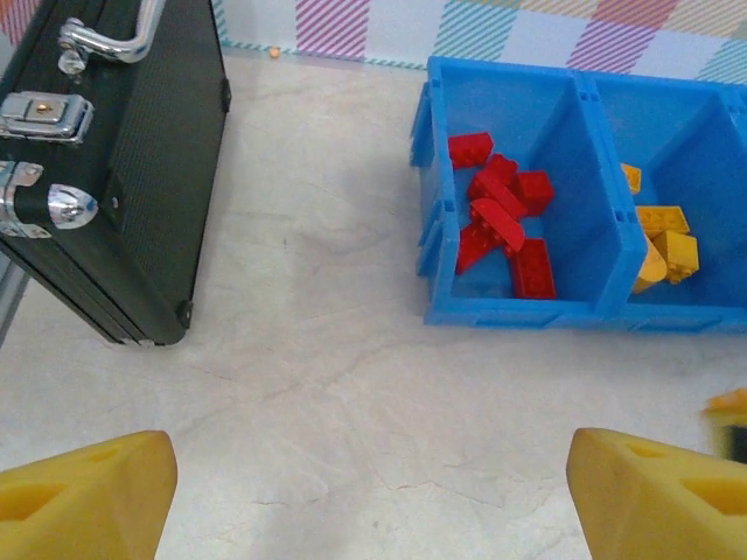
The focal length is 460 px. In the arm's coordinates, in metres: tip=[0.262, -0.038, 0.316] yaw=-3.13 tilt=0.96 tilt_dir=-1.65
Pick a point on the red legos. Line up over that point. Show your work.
Red legos: at (502, 223)
Going straight down, the gripper lands at: (320, 511)
Gap right in the picture ≈ 0.154 m
Gap up in the picture ≈ 0.234 m
Picture right, in the arm's axes = (cos(yaw), sin(yaw)) = (cos(-3.13), sin(-3.13)) = (-1.000, -0.012)
Picture up, in the arm's axes = (-sin(yaw), cos(yaw)) = (0.012, -1.000)
Move = gap right * picture right + gap up * picture up = 0.154 * (-1.000, -0.012) + 0.234 * (0.012, -1.000) = (-0.151, -0.236) m
Goal = tip + move = (0.262, -0.038) + (-0.151, -0.236) = (0.111, -0.274) m
Distance to move = sqrt((-0.151)^2 + (-0.236)^2) = 0.280 m
Lined up to begin with (within 0.02 m)? 0.280 >= 0.02, so no
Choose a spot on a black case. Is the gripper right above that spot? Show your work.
Black case: at (106, 175)
Going straight down, the gripper lands at: (320, 511)
Gap right in the picture ≈ -0.120 m
Gap up in the picture ≈ 0.142 m
Picture right, in the arm's axes = (cos(yaw), sin(yaw)) = (cos(-3.13), sin(-3.13)) = (-1.000, -0.012)
Picture up, in the arm's axes = (-sin(yaw), cos(yaw)) = (0.012, -1.000)
Move = gap right * picture right + gap up * picture up = -0.120 * (-1.000, -0.012) + 0.142 * (0.012, -1.000) = (0.122, -0.141) m
Goal = tip + move = (0.262, -0.038) + (0.122, -0.141) = (0.384, -0.179) m
Distance to move = sqrt(0.122^2 + (-0.141)^2) = 0.186 m
Lined up (within 0.02 m)? 0.186 >= 0.02, so no
